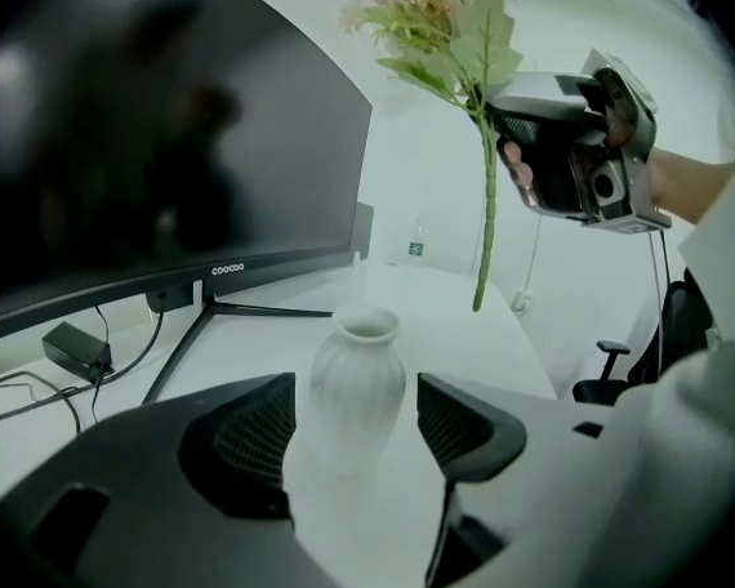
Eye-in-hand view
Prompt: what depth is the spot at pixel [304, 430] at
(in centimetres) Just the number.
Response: 13.2

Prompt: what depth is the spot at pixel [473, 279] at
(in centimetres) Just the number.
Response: 78.4

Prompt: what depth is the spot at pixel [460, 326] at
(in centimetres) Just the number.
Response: 34.3

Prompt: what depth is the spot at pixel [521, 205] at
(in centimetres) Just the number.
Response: 77.1

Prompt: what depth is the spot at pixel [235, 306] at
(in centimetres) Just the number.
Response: 25.6

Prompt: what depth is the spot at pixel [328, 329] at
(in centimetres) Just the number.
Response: 27.5

